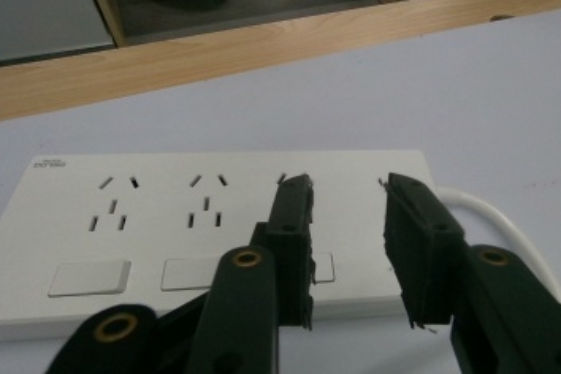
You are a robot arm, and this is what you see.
If the image is split into two equal columns numbered 0 and 1 from the left, which holds the switch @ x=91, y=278, column 0 or column 1?
Answer: Column 0.
A person stands in front of the camera, facing it. Which of their hands, left or right, is farther from the switch?
Answer: Left.
Hit the white rectangular plastic power strip from its right side, as seen in the image: would it move toward the picture's middle?
Answer: No.
